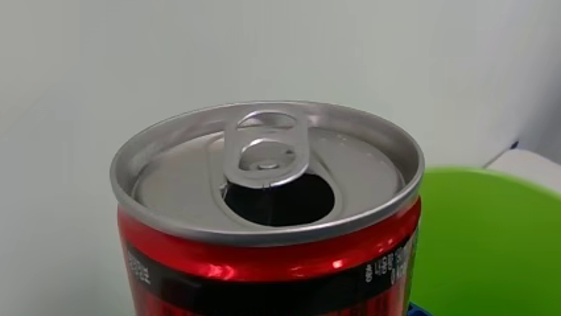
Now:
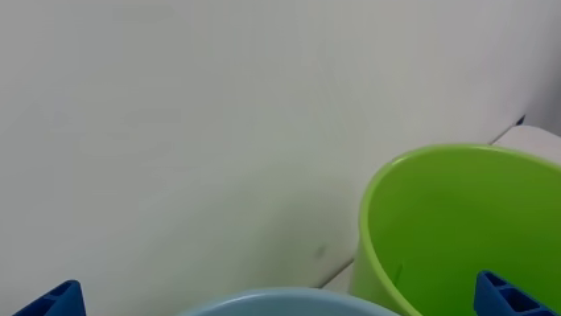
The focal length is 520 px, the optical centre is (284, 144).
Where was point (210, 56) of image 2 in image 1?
[215, 75]
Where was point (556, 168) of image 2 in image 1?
[546, 193]
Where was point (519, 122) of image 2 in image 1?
[513, 146]
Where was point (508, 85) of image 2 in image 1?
[503, 109]
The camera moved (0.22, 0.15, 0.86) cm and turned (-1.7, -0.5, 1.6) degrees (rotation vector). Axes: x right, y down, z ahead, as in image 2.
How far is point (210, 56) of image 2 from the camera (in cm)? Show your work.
In image 1: (215, 75)
Lens distortion: small
Corrected for the turn = (215, 75) rotated by (1.7, 0.5, -1.6) degrees = (217, 61)
Parallax in x = 217 - 210 = 7 px, too small to triangulate
Depth by eye ≈ 25.9 cm
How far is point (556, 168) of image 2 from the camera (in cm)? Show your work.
In image 1: (546, 193)
Lens distortion: small
Corrected for the turn = (546, 193) rotated by (1.7, 0.5, -1.6) degrees = (552, 170)
Parallax in x = 552 - 556 = -4 px, too small to triangulate
Depth by eye ≈ 31.8 cm
